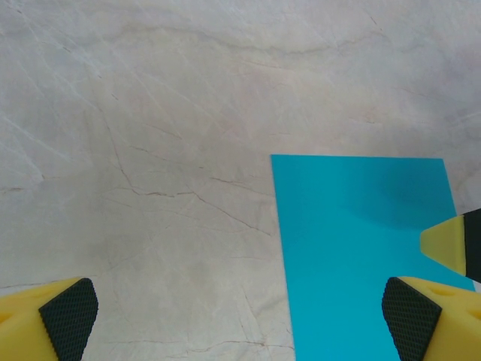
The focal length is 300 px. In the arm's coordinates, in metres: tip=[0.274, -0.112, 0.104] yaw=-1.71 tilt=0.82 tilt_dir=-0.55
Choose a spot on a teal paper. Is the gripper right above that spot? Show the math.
Teal paper: at (355, 213)
Going straight down, the gripper lands at: (178, 281)
Error right in the image: about 0.136 m
Error up in the image: about 0.046 m
Image right, in the arm's axes = (cos(yaw), sin(yaw)) = (cos(-1.71), sin(-1.71)) = (-0.139, -0.990)
Image up, in the arm's axes = (-sin(yaw), cos(yaw)) = (0.990, -0.139)
Move = error right * image right + error up * image up = 0.136 * (-0.139, -0.990) + 0.046 * (0.990, -0.139) = (0.027, -0.141) m
New position = tip + move = (0.274, -0.112) + (0.027, -0.141) = (0.301, -0.253) m
Distance to move = sqrt(0.027^2 + (-0.141)^2) = 0.144 m
Lined up (within 0.02 m)? 0.144 >= 0.02, so no
